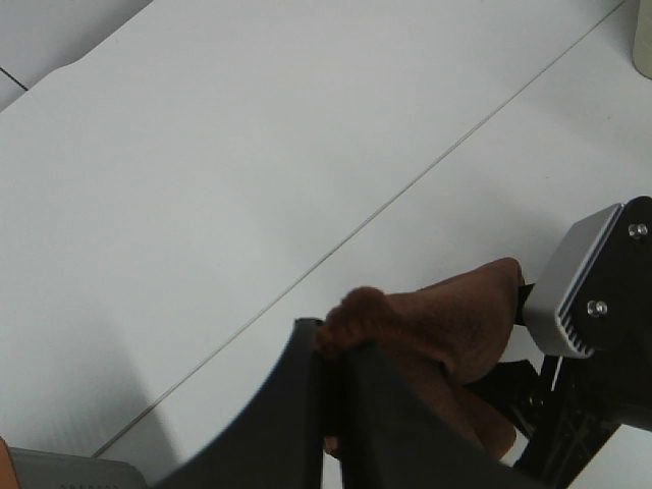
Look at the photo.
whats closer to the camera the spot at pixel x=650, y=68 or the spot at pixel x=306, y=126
The spot at pixel x=650, y=68

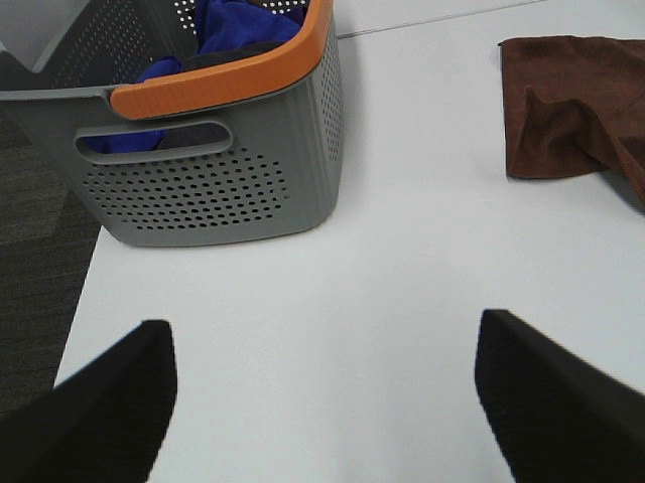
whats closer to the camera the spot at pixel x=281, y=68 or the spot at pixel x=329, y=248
The spot at pixel x=281, y=68

